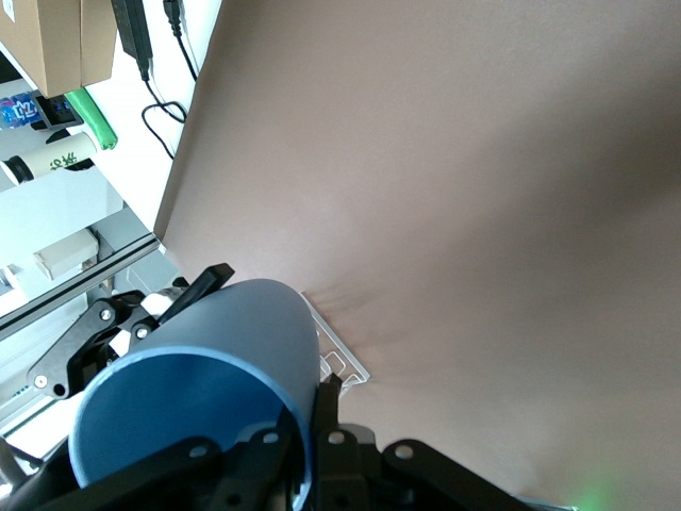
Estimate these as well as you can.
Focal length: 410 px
closest to cam between the spot at x=300, y=142 and the spot at x=566, y=82?
spot at x=566, y=82
I'm trying to figure out how much farther back the spot at x=362, y=53 is than the cup located at x=203, y=393. Any idea, in cm?
27.2
Which lies at a shorter distance from the camera: the spot at x=537, y=157 or the spot at x=391, y=346?
spot at x=537, y=157
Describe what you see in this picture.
A black gripper holds a blue cup beside a plain greyish-brown surface, with a cardboard box, black cables, a bottle and other items on a white surface in the upper left.
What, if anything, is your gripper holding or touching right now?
My gripper is holding a blue cup.
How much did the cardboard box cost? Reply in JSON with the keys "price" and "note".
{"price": null, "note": "The photo doesn't show what the cardboard box cost."}
